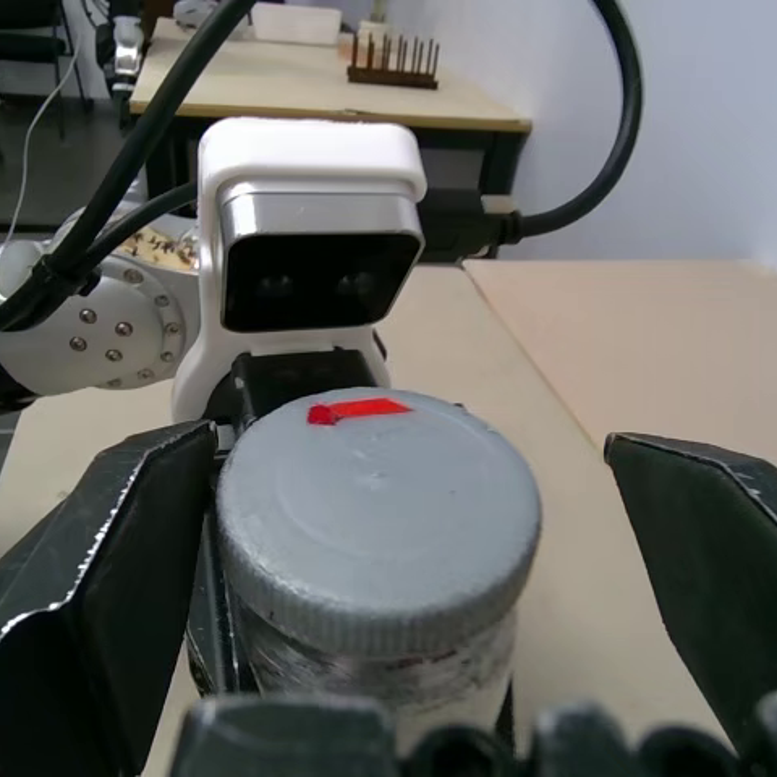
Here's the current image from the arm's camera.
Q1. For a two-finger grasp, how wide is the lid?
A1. 4.3 centimetres

